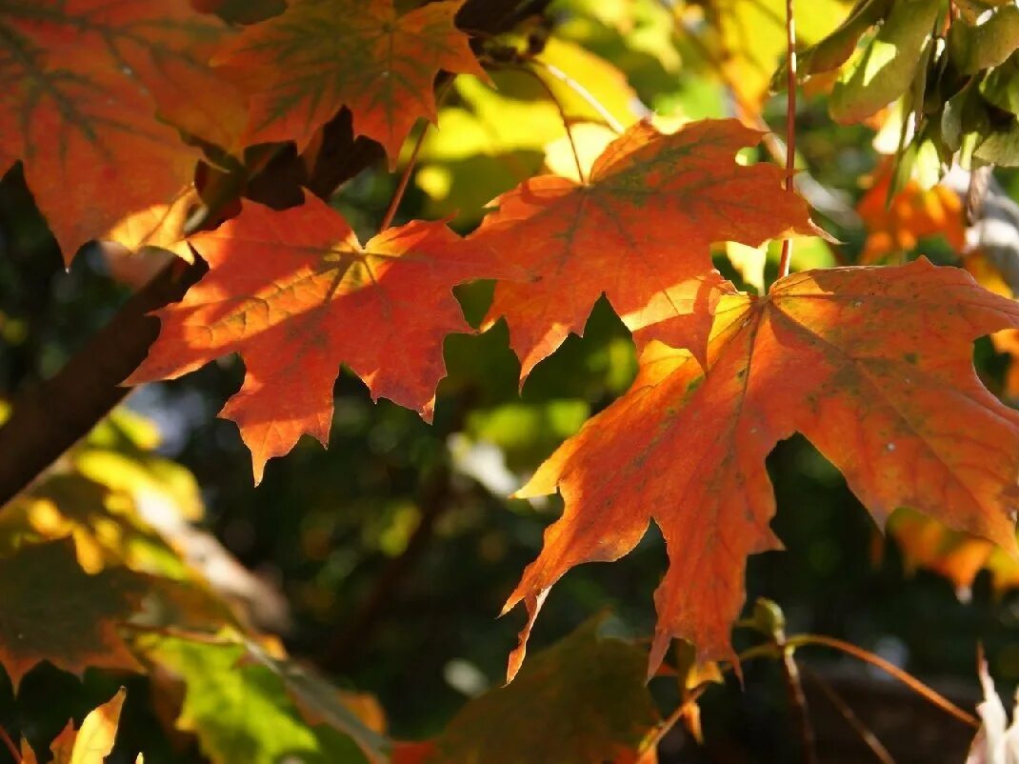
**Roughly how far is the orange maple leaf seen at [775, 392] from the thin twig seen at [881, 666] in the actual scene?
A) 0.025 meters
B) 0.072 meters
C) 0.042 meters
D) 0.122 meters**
D

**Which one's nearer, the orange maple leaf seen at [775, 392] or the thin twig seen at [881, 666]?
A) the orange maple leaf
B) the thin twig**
A

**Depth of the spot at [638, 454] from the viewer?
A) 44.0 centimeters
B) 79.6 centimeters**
A

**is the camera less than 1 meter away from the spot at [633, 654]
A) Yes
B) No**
A

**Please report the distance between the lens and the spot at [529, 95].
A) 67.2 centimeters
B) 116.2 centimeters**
A

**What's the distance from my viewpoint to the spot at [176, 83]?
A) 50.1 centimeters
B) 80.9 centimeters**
A

